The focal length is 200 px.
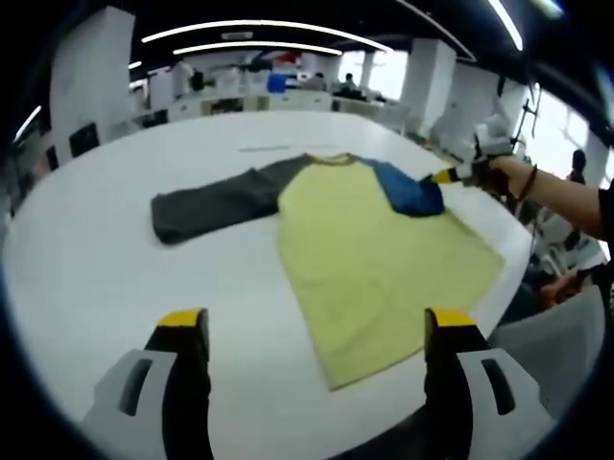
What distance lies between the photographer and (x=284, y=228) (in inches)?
10.59

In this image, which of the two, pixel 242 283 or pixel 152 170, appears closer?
pixel 242 283

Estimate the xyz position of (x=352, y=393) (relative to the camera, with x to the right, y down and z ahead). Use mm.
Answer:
(31, 138, 124)

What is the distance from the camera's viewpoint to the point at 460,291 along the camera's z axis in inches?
8.29

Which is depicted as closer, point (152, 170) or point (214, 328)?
point (214, 328)

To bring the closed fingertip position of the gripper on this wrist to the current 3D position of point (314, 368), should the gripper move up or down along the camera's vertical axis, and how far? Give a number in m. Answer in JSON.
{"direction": "down", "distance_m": 0.069}

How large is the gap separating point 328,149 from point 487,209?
500 mm

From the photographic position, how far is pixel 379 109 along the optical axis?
2.359 meters

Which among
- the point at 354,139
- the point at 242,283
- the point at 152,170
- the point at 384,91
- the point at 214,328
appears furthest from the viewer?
the point at 384,91

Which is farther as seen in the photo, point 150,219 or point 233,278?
point 150,219

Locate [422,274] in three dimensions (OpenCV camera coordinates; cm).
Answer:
(13.8, 6.1, 23.0)

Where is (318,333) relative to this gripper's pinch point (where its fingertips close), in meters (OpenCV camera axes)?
(0.005, 0.047, 0.042)

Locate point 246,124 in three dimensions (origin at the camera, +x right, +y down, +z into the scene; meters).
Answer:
(-0.271, -0.404, 0.699)

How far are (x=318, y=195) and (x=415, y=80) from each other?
14.738 ft

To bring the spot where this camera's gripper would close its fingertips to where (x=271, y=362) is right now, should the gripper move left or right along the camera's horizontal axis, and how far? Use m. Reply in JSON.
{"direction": "left", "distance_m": 0.033}

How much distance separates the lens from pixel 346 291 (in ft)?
0.672

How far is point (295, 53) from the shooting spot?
423.1 cm

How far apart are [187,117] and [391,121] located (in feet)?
8.244

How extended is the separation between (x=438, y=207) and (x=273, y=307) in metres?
0.350

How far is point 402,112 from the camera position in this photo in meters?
2.198

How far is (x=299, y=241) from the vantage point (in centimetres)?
25.4

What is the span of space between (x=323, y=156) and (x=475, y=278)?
416 mm

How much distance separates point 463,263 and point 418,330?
0.155 m

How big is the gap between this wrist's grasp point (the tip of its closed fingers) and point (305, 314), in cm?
6.6

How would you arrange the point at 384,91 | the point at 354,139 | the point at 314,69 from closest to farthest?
the point at 354,139 < the point at 384,91 < the point at 314,69

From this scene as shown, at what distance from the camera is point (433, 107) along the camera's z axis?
119.12 inches

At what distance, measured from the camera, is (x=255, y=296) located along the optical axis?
19.0 centimetres
